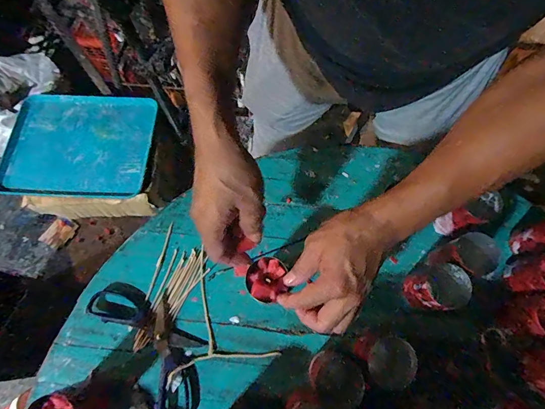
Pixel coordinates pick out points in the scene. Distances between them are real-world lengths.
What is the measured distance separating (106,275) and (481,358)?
0.532m

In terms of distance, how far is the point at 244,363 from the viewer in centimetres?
47.6

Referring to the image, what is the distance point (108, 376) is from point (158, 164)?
766mm

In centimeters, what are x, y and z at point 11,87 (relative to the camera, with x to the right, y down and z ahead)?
(-96.6, -43.3, 131.1)

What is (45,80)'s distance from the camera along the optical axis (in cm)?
127.4

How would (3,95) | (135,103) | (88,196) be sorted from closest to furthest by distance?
(88,196) < (135,103) < (3,95)

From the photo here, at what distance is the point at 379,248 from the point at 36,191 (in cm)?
109.3

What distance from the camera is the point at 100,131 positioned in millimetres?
1145

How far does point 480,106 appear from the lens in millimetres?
337

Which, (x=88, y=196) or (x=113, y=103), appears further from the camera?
(x=113, y=103)

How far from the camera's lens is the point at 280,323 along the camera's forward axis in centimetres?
48.8

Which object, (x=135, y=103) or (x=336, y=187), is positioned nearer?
(x=336, y=187)

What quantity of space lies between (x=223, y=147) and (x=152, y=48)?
740mm

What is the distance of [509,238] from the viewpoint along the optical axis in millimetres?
515

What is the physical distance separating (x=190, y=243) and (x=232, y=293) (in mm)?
97

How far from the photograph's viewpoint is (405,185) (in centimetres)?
34.9

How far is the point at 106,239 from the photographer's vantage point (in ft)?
4.305

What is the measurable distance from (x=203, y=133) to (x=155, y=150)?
840mm

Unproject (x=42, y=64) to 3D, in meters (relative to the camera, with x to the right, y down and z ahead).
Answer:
(-0.870, -0.532, 1.334)

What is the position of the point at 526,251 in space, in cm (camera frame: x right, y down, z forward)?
(35.2, 6.4, 47.6)

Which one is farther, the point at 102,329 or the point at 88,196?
the point at 88,196

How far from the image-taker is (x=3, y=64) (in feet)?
4.208

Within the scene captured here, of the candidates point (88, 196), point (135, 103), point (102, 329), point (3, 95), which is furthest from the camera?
point (3, 95)
